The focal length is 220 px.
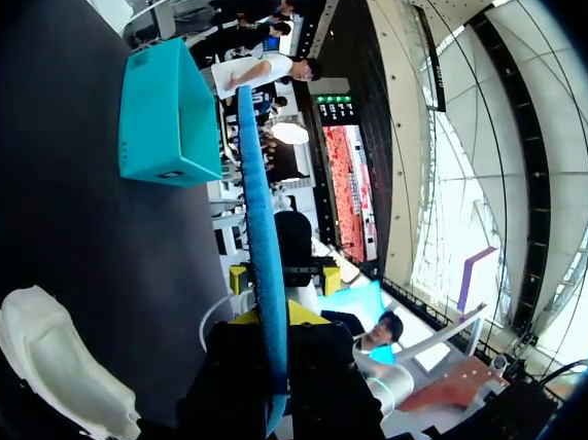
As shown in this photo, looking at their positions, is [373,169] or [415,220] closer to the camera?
[415,220]

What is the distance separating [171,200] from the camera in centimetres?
55.1

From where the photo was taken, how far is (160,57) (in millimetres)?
289

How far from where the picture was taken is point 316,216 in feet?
23.170

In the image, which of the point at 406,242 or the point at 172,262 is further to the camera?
the point at 406,242

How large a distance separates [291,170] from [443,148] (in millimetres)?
4339

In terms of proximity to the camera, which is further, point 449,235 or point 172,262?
point 449,235

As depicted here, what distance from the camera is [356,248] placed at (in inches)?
273.02

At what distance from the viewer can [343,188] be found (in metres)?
6.788

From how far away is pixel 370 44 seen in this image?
180.17 inches

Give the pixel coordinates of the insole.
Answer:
[261,232]

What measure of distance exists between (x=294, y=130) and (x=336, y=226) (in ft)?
10.875

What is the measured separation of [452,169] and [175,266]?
580.4cm

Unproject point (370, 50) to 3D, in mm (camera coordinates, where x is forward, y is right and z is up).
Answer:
(4744, 2349, 5012)

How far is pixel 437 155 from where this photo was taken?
467.0cm

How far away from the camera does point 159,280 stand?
1.350 feet

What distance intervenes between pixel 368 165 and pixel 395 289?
12.988 ft

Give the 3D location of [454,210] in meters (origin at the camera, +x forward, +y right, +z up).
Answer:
(4.195, 3.864, 0.221)
